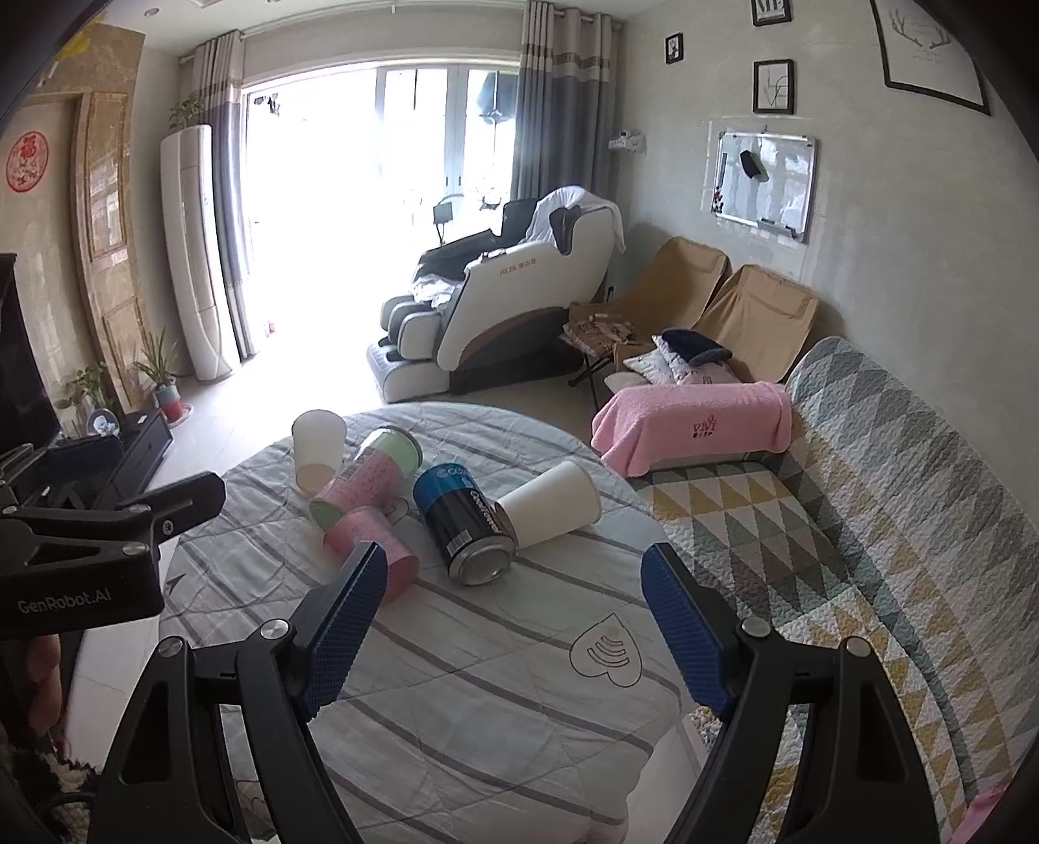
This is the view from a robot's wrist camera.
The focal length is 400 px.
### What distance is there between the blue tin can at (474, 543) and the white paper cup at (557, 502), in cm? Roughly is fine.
My estimate is 9 centimetres.

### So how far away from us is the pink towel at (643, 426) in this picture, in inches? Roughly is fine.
Maybe 36 inches.

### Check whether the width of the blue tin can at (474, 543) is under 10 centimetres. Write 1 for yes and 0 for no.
1

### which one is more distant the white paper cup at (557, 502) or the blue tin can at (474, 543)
The white paper cup is the farther one.

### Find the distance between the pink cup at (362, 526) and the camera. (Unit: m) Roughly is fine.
0.33 metres.

